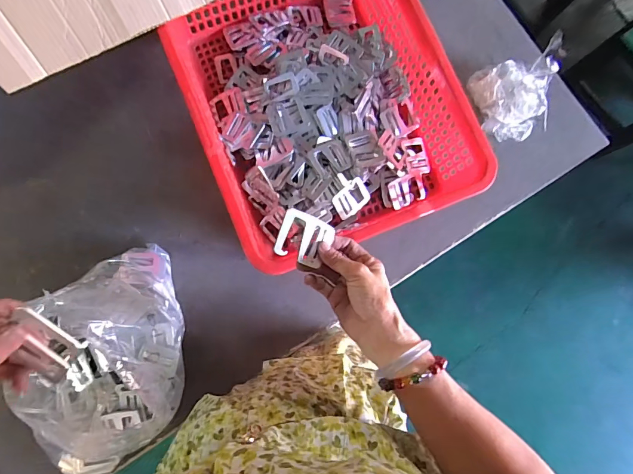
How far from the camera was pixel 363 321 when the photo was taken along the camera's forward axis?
383mm

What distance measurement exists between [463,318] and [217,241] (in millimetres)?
1423

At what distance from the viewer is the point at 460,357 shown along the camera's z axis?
178.3cm

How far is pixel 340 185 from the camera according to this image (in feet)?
1.982

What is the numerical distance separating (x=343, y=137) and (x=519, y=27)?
0.419 m

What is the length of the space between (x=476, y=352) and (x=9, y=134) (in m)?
1.801

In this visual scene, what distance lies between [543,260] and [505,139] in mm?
1037

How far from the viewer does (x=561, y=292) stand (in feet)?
5.027

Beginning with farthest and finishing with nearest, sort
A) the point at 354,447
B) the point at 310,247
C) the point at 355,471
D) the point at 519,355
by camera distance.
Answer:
1. the point at 519,355
2. the point at 310,247
3. the point at 354,447
4. the point at 355,471

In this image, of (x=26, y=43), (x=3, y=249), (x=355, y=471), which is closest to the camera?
(x=355, y=471)

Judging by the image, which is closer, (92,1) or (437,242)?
(92,1)

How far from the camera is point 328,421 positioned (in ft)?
1.197

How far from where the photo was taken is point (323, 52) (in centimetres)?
63.2

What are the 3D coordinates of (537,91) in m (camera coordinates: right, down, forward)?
(0.361, -0.238, 0.638)

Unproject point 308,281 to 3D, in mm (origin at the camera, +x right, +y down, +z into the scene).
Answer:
(-9, 49, 421)

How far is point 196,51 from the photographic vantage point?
67.1 centimetres

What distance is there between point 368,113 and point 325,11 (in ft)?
0.724

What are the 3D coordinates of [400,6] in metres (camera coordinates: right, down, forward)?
(0.129, -0.355, 0.594)

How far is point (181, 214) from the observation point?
638 millimetres

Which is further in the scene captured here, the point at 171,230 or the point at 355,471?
the point at 171,230

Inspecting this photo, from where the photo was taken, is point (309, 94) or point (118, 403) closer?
point (118, 403)

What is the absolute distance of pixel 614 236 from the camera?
141.6 cm

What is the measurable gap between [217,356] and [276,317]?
119mm
